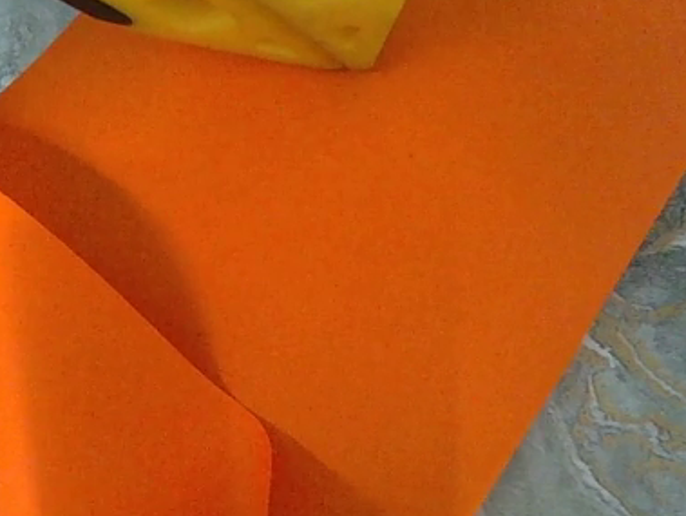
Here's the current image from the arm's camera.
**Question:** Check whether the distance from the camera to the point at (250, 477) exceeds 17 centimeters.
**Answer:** no

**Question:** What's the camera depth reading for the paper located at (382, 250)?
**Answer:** I'd estimate 11 centimeters.

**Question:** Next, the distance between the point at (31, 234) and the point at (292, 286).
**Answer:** My estimate is 4 centimeters.

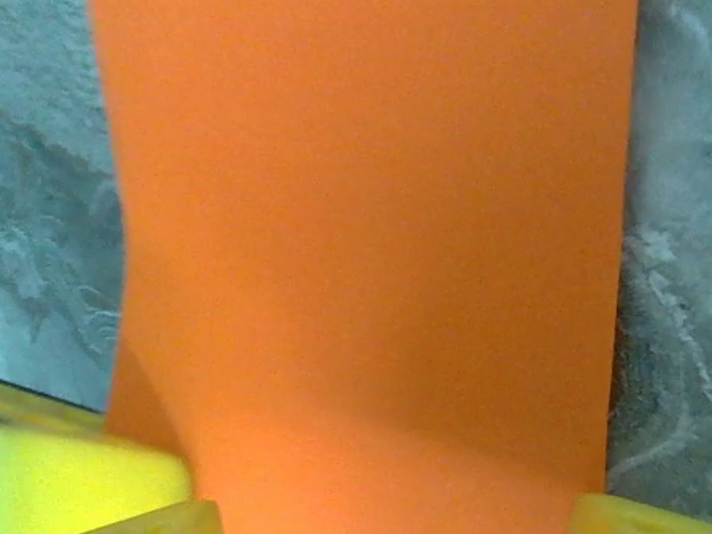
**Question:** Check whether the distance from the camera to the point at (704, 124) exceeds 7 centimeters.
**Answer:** yes

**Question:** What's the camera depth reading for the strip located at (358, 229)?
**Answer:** I'd estimate 11 centimeters.

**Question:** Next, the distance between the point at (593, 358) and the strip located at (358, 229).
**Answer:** My estimate is 5 centimeters.

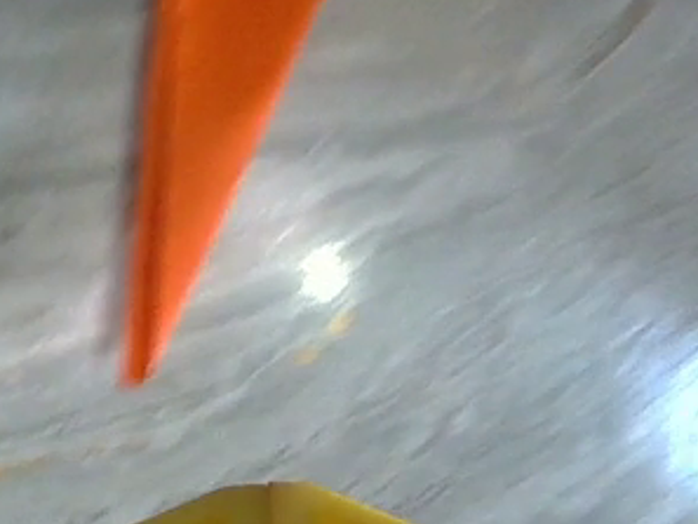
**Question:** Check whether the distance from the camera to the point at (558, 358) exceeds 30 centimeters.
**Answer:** no

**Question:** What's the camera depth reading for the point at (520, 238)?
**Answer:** I'd estimate 17 centimeters.

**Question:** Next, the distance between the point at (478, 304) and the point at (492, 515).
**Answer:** My estimate is 5 centimeters.

